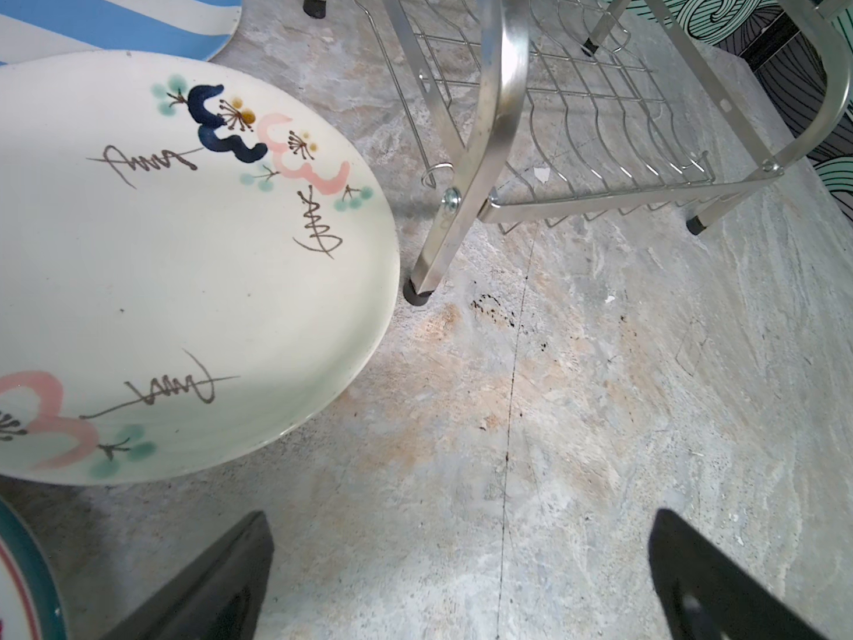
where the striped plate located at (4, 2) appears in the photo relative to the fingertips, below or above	above
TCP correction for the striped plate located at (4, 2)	0.230 metres left and 0.126 metres up
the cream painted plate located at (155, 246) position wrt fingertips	0.139 metres left, 0.027 metres up and 0.113 metres forward
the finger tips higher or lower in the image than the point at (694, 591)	higher
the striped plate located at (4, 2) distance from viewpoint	0.201 metres
